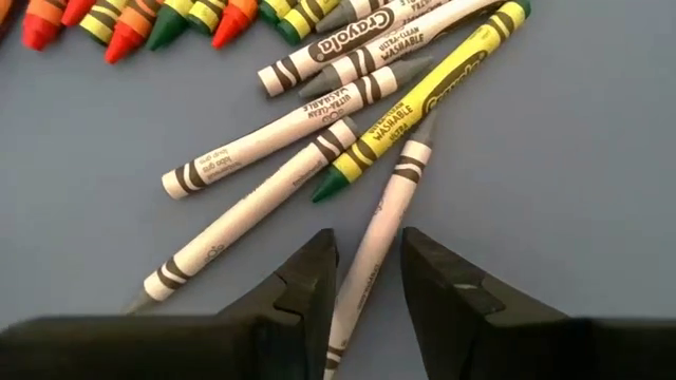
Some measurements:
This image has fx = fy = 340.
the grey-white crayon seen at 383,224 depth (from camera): 0.103 metres.
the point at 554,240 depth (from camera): 0.107 metres.
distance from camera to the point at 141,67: 0.108 metres.
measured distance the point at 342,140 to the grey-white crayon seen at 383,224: 0.028 metres.
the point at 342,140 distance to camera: 0.103 metres.
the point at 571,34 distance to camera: 0.110 metres.
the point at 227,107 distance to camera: 0.108 metres.
